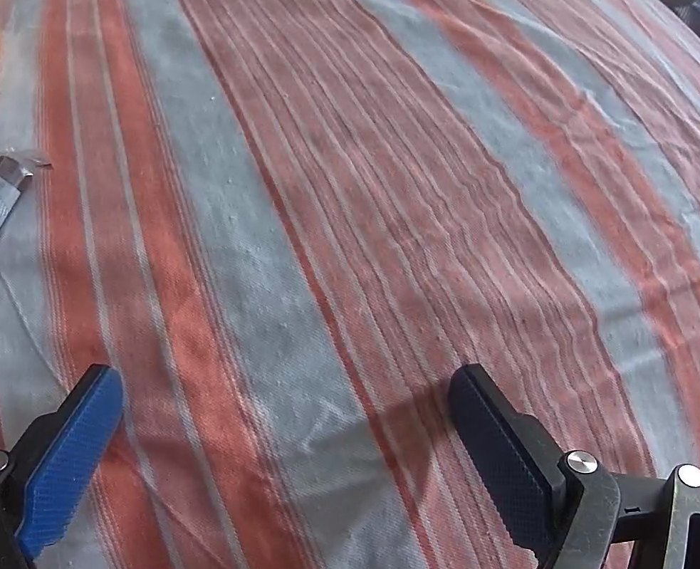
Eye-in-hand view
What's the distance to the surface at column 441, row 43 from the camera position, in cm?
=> About 18.4 cm.
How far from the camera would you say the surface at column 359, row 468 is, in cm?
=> About 11.0 cm.
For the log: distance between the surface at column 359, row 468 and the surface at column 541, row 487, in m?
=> About 0.052 m.
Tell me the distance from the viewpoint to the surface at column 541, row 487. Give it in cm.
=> About 7.2 cm.
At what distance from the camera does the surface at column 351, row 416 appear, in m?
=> About 0.116 m.
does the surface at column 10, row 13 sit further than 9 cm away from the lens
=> Yes.
